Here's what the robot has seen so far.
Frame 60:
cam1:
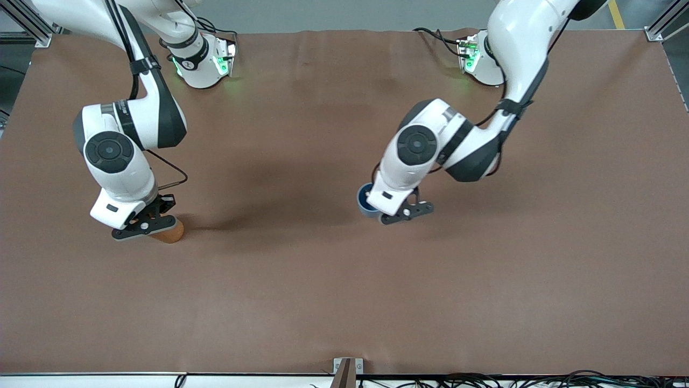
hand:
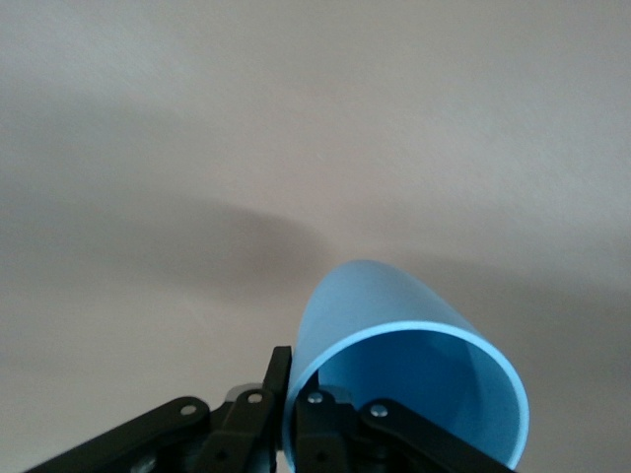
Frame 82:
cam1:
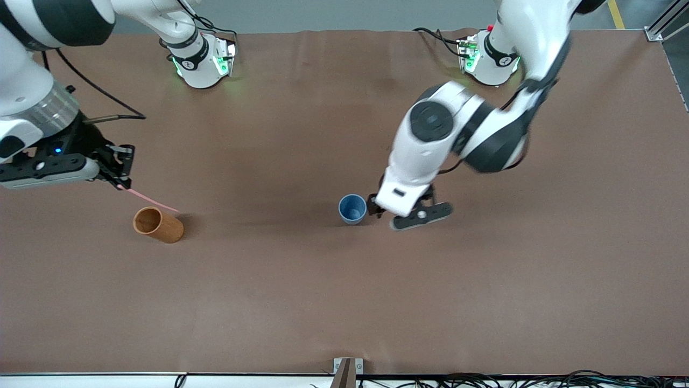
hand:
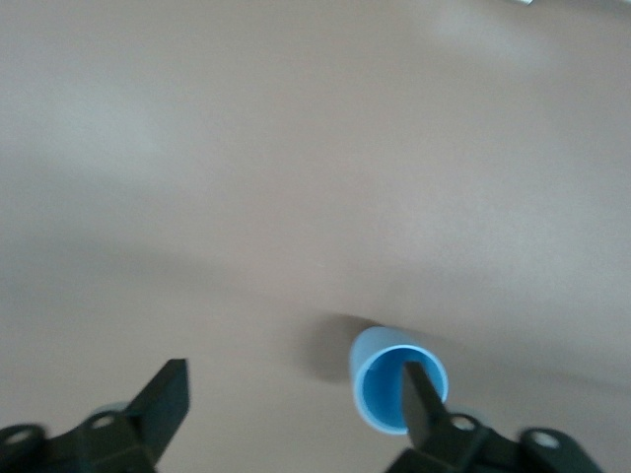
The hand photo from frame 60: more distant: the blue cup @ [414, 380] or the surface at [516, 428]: the blue cup @ [414, 380]
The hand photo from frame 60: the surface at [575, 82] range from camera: 274 millimeters
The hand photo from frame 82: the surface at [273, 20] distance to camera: 384 millimeters
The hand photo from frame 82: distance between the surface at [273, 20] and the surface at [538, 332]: 441 millimeters
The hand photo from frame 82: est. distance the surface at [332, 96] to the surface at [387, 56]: 70 millimeters
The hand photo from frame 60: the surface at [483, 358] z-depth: 137 millimeters
